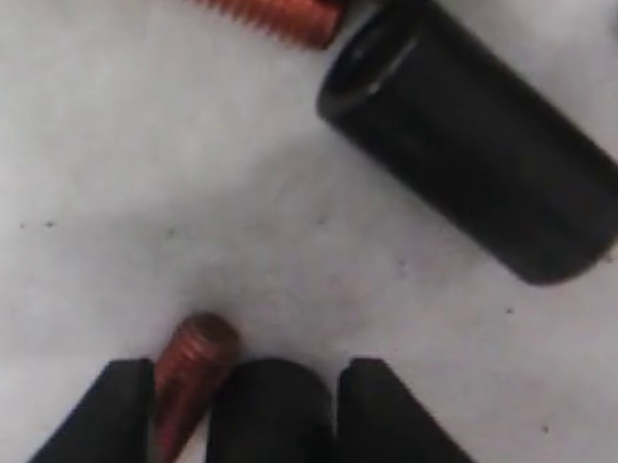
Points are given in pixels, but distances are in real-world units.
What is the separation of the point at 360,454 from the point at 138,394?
2.6 centimetres

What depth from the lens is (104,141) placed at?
0.355ft

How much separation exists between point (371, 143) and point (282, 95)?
0.015 meters

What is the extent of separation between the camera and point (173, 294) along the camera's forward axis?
121 mm

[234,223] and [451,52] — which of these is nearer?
[451,52]

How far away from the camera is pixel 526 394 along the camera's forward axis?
133 millimetres

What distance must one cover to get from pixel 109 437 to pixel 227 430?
26 mm

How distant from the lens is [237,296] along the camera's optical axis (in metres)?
0.122

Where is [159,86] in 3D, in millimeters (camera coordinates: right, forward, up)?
(-18, 104, 18)

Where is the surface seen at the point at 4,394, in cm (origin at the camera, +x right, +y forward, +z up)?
(-4.5, 13.1, -2.4)

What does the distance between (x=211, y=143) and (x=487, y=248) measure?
3.6 cm

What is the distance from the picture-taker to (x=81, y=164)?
110 millimetres

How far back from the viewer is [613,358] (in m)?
0.130

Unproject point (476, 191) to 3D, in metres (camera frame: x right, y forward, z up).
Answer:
(0.018, 0.097, 0.004)

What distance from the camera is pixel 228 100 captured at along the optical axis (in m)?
0.106

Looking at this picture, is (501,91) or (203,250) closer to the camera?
(501,91)

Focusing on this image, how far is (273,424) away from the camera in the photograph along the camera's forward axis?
11.4cm

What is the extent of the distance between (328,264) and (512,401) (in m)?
0.036

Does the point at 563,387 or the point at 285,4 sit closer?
the point at 285,4

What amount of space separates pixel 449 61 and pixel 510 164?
14mm

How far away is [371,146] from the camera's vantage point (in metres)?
0.097
